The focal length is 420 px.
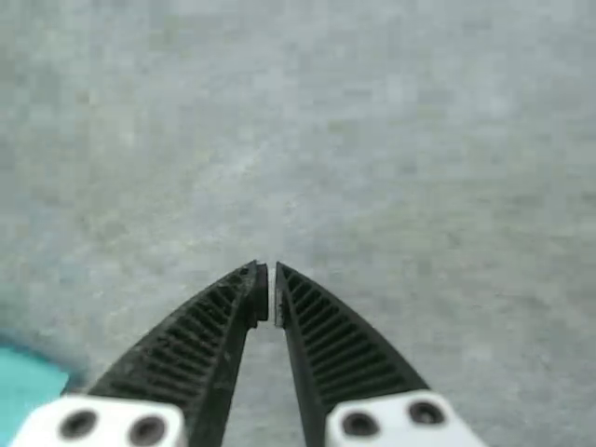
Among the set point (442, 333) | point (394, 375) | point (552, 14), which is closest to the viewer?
point (394, 375)

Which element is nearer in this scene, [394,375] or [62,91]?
[394,375]

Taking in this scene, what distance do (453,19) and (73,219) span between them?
13.5 centimetres

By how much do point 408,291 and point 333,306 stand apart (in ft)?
0.17

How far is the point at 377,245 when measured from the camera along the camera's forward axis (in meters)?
0.14

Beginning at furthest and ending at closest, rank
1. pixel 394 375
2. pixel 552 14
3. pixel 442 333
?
1. pixel 442 333
2. pixel 552 14
3. pixel 394 375

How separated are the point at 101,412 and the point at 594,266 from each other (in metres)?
0.15

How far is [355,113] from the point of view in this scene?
13.1 cm

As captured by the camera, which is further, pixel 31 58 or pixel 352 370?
pixel 31 58

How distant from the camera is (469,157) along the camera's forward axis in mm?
135

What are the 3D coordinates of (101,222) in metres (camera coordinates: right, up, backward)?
(-0.064, -0.001, -0.142)

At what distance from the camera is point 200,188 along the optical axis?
13.8 cm

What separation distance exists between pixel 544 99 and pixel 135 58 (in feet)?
0.41

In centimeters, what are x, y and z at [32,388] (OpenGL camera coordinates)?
(-9.9, -6.5, -16.1)

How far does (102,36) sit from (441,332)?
14.7 centimetres

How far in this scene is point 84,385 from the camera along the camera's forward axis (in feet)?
0.53

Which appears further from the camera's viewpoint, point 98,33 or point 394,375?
point 98,33

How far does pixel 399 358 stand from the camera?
9.0 centimetres

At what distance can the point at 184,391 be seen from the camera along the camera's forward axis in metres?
0.08

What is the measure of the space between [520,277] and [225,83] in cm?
11.7

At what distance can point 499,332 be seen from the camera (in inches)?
5.95

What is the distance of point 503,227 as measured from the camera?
14.1cm

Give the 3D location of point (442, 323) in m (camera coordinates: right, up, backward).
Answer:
(0.053, -0.037, -0.151)
